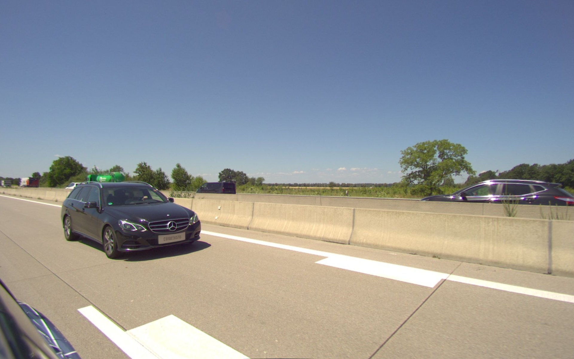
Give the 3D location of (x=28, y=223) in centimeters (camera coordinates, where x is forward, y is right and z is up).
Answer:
(1119, -951, -166)

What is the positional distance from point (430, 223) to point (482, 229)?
865 mm

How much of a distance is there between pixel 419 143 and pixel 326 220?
55.4 m

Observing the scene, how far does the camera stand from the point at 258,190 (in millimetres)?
41104

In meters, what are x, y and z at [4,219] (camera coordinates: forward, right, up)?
(12.57, -11.69, -1.69)

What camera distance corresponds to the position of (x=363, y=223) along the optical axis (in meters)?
6.90

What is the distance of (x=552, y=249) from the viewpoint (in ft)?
15.6

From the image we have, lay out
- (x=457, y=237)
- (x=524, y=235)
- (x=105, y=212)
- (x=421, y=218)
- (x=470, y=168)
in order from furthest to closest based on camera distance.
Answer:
(x=470, y=168)
(x=105, y=212)
(x=421, y=218)
(x=457, y=237)
(x=524, y=235)

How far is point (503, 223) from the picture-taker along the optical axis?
5237mm

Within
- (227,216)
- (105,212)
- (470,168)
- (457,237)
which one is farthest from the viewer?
(470,168)

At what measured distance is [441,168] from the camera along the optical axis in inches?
2017

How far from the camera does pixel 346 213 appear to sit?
7.21 metres

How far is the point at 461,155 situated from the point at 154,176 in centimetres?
6173

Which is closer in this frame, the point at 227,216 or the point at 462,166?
the point at 227,216

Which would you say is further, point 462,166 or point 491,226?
point 462,166

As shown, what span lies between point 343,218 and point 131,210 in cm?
616

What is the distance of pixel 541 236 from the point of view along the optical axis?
16.1ft

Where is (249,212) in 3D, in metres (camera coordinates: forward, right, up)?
(9.44, -1.06, -1.06)

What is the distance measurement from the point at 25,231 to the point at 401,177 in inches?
2390

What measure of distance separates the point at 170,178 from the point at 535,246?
57.4 metres

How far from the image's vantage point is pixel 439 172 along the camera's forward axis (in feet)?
171

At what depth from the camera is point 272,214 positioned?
28.9ft

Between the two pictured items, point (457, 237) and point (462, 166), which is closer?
point (457, 237)
